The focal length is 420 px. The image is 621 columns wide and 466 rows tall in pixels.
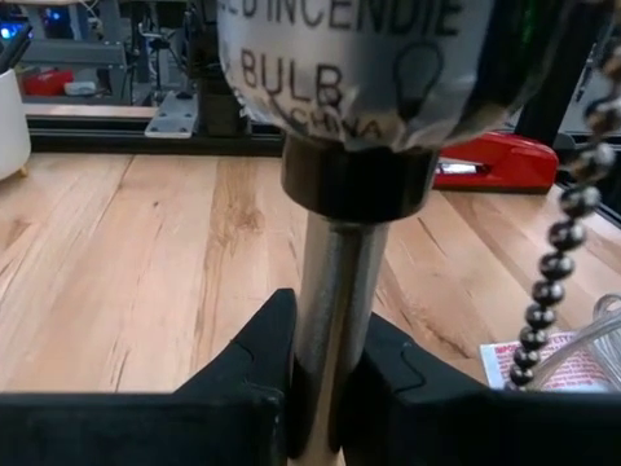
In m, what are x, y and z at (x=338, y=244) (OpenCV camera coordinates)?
(0.004, 0.002, 0.062)

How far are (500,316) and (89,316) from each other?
248mm

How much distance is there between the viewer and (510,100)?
0.052 meters

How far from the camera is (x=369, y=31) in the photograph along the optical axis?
4.6 centimetres

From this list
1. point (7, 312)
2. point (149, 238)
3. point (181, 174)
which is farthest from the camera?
point (181, 174)

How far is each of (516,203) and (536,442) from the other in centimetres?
41.7

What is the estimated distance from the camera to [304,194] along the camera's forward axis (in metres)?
0.060

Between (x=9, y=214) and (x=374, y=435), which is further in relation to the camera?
(x=9, y=214)

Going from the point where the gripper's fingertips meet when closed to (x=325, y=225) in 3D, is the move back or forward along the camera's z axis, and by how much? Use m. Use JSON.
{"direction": "back", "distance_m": 0.048}

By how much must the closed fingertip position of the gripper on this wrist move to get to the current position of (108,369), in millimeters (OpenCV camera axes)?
(-103, 49, 92)

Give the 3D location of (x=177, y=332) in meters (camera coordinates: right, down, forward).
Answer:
(-0.075, 0.056, 0.229)

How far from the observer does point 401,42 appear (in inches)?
1.82

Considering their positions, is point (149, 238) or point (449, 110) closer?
point (449, 110)

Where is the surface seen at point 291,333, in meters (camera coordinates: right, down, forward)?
(-0.004, 0.019, 0.078)

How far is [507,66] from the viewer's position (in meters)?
0.050

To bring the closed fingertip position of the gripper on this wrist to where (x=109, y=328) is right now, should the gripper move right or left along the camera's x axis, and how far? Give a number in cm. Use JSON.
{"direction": "left", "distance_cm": 11.4}

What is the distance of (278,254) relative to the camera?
0.302 metres

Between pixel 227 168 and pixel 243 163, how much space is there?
0.071 ft

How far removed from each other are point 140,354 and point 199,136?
287mm

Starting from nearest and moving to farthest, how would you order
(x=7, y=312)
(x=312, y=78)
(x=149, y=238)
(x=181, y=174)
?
(x=312, y=78)
(x=7, y=312)
(x=149, y=238)
(x=181, y=174)

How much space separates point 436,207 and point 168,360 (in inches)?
10.79

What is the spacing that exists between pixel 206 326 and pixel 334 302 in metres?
0.188

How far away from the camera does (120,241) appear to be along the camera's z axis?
294 mm

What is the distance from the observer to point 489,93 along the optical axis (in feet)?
0.168

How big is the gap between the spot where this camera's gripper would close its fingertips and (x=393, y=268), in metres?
0.201

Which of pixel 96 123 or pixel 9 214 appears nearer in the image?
pixel 9 214

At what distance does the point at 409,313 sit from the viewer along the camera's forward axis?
0.865 ft
